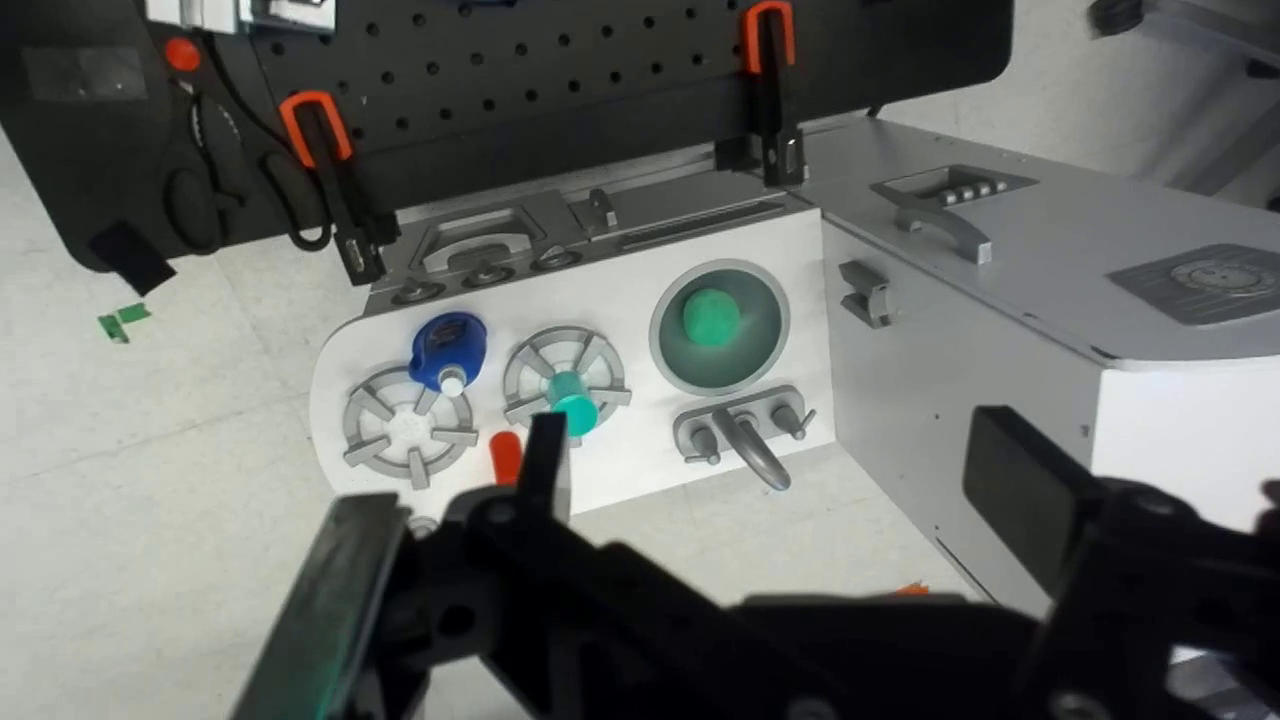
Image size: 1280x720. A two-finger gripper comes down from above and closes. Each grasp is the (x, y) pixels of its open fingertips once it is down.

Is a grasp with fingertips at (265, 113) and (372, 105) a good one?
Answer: No

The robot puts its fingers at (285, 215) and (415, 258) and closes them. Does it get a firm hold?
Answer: Yes

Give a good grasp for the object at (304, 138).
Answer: [[284, 195], [386, 190]]

